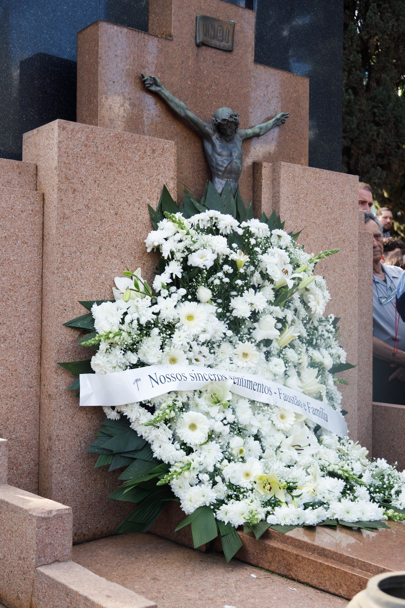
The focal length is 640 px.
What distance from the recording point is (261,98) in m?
4.24

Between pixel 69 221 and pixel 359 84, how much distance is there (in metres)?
7.66

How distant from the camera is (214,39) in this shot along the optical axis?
13.1ft

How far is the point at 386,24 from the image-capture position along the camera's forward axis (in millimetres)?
9719

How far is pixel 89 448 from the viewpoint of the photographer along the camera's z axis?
123 inches

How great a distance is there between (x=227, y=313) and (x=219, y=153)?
1107 mm

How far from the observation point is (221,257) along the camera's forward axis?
333 cm

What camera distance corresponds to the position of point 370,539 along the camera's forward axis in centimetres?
271

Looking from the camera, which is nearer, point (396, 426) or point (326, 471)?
point (326, 471)

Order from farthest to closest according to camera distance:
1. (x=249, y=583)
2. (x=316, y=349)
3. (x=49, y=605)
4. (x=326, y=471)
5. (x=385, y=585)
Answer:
1. (x=316, y=349)
2. (x=326, y=471)
3. (x=249, y=583)
4. (x=49, y=605)
5. (x=385, y=585)

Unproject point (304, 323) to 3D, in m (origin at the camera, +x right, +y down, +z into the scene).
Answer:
(0.59, 0.11, 3.72)

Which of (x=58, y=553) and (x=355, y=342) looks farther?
(x=355, y=342)

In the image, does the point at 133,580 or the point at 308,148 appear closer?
the point at 133,580

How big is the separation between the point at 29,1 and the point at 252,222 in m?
1.84

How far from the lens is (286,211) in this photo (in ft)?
13.5

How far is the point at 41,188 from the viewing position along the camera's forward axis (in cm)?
329

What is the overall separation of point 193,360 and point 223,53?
2.06 meters

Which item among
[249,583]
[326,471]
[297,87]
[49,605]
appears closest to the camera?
[49,605]

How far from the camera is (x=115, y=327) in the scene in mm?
3064

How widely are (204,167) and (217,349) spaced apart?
1308 mm

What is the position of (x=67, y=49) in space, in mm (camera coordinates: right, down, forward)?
(-805, -1515, 3824)

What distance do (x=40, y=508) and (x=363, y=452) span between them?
191cm

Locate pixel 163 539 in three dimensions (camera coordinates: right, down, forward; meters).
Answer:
(-0.20, 1.18, 3.22)
